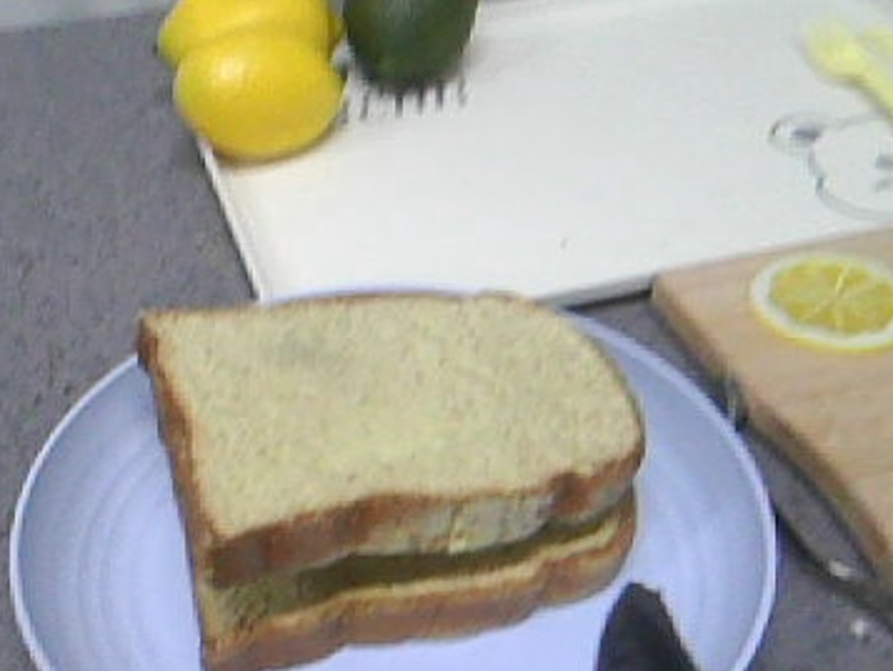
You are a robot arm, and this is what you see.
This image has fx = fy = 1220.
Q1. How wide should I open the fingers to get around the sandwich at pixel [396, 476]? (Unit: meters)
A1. It measures about 0.140 meters.

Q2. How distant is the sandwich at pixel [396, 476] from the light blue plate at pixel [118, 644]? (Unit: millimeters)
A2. About 99 millimeters.

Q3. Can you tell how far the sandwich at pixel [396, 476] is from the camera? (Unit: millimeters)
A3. It's about 333 millimeters away.

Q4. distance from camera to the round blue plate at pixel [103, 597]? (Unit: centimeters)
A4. The camera is 37.5 centimeters from the round blue plate at pixel [103, 597].

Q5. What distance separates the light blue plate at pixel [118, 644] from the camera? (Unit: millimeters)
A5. I'd estimate 362 millimeters.

